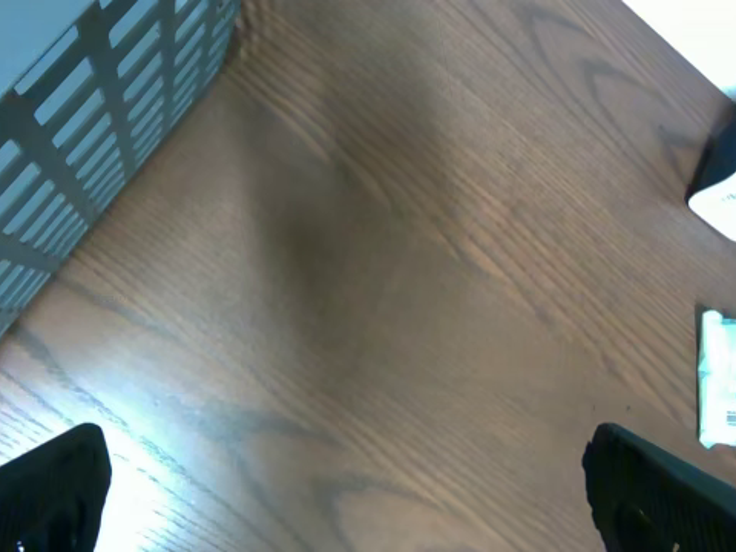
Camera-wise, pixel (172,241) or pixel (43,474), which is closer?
pixel (43,474)
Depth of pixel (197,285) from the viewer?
363 millimetres
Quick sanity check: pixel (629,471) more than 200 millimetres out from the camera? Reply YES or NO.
NO
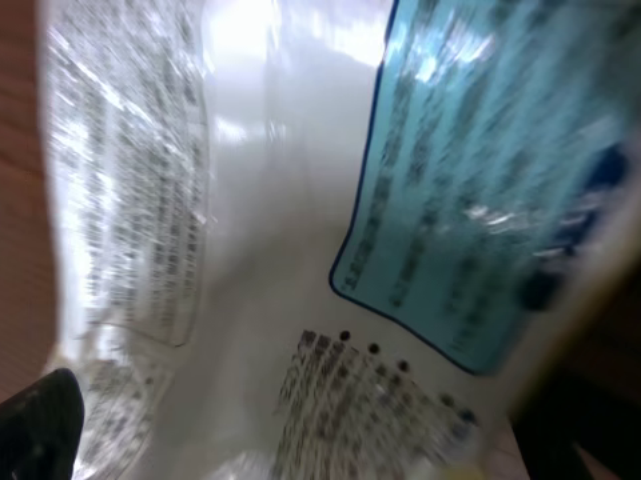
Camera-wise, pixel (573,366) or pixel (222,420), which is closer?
pixel (573,366)
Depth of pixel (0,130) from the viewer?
171 millimetres
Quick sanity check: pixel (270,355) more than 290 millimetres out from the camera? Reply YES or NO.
NO
